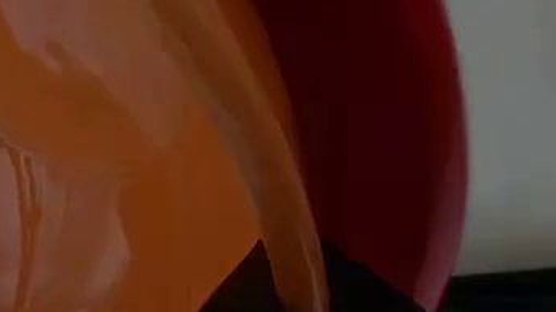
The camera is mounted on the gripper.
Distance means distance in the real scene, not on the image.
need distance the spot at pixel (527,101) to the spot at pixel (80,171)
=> 152mm
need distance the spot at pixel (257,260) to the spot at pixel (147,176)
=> 63mm
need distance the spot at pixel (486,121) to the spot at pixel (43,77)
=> 152mm
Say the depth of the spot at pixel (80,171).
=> 145mm
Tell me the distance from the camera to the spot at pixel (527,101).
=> 191mm
